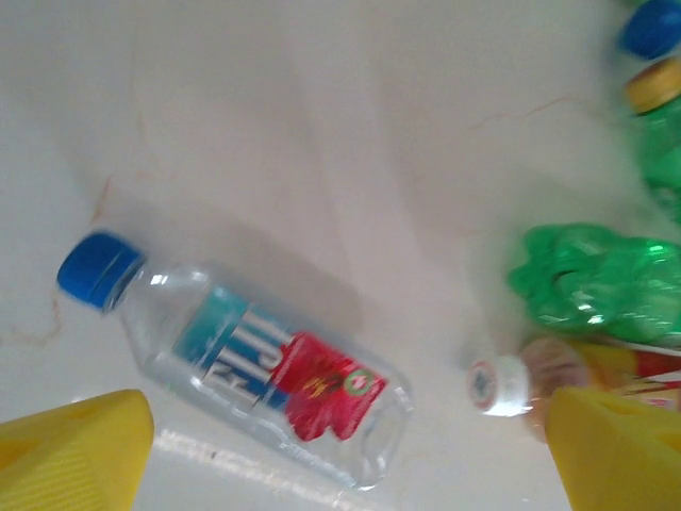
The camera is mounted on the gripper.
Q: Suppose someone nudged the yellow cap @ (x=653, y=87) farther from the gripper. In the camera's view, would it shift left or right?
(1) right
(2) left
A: 1
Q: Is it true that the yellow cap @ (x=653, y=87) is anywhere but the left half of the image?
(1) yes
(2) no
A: 1
